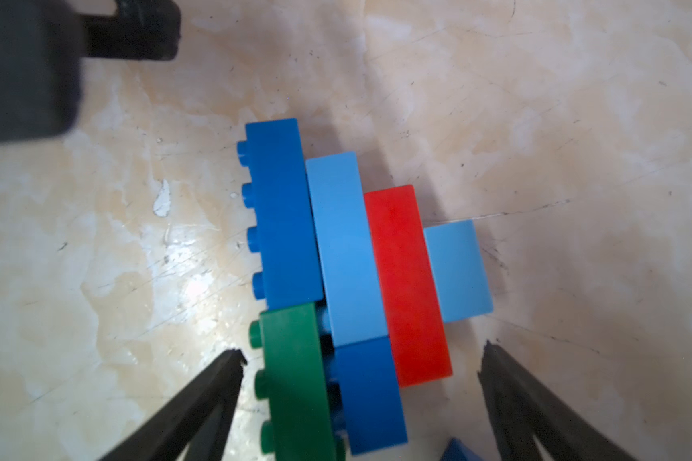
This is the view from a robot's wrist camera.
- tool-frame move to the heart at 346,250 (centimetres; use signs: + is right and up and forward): -0.5, +3.3, +2.1
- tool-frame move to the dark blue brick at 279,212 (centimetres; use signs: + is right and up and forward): -3.0, +4.4, +2.7
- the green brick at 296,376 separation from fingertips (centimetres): 2.2
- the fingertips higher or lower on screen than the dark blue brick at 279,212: lower
